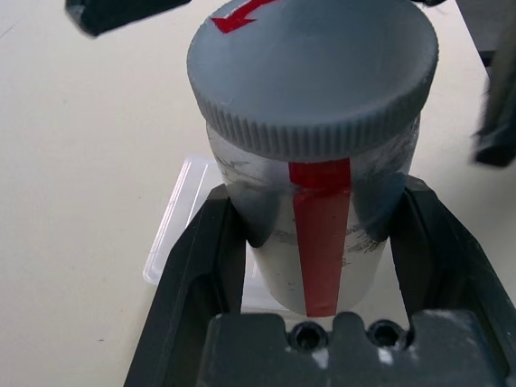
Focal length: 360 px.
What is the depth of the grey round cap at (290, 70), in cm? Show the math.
Real size ≈ 4.6 cm
Edges: (188, 70), (434, 70)
Apparent size = 434 - 188 = 246 px
Distance = focal length × real size / apparent size = 360 × 4.6 / 246 = 6.7 cm
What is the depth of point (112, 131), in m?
0.321
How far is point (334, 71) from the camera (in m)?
0.065
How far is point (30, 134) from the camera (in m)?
0.318
